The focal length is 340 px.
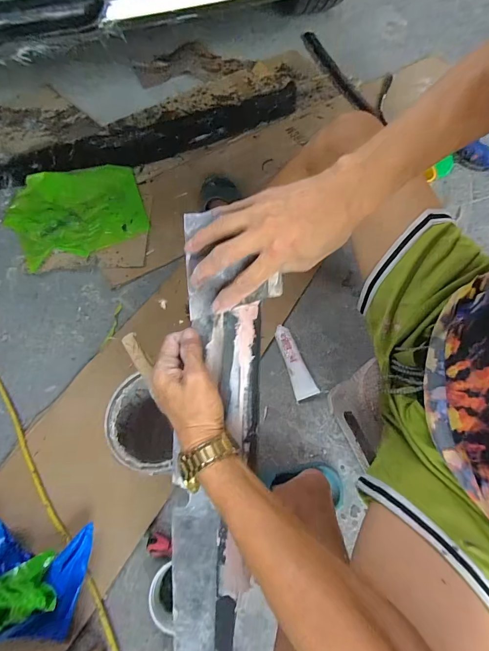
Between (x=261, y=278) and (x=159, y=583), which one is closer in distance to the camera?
(x=261, y=278)

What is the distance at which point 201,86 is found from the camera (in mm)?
1190

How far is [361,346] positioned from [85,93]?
142.1cm

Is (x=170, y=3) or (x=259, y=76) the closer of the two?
(x=170, y=3)

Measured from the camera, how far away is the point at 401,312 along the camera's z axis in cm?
51.2

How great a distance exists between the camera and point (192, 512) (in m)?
0.415

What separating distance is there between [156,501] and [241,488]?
1.592 feet

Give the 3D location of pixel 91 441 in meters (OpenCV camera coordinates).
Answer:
(-0.315, 0.236, 0.717)

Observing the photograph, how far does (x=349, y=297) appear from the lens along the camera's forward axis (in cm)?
83.1

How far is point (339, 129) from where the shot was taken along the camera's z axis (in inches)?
19.43

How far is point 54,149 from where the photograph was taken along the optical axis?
1.045 meters

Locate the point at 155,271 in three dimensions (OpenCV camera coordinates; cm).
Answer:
(-23.6, -14.4, 88.6)

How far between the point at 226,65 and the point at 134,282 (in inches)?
38.07

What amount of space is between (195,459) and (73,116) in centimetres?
130.9

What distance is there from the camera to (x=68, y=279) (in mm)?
887

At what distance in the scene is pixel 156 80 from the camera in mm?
1200

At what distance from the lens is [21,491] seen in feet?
2.218

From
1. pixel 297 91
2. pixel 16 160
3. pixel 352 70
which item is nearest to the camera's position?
pixel 16 160

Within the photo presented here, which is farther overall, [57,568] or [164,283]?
[164,283]

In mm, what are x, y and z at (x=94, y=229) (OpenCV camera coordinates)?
(-416, -267, 922)

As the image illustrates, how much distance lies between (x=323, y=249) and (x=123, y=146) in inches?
41.22

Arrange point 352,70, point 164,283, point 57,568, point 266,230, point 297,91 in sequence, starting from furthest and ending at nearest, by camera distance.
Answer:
point 352,70 → point 297,91 → point 164,283 → point 57,568 → point 266,230

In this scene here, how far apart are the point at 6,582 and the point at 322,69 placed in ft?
5.419
